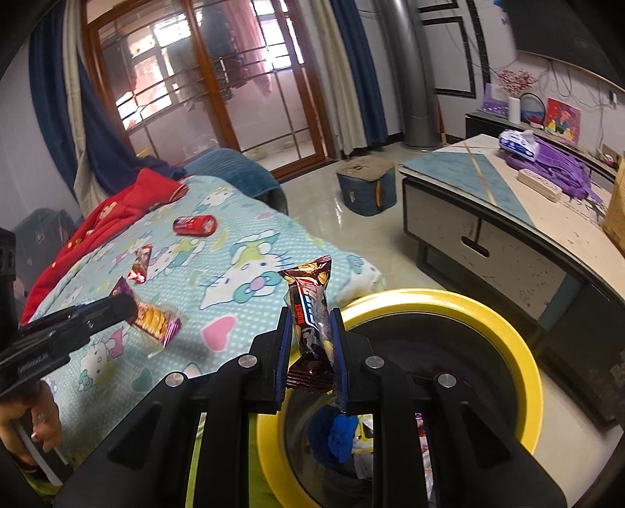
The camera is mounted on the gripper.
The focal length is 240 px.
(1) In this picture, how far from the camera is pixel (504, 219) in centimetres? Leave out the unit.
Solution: 43.2
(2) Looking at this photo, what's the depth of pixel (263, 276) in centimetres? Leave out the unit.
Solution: 23.4
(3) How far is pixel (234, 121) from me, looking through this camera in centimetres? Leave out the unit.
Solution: 164.7
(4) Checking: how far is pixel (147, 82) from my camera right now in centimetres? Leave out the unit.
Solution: 111.4
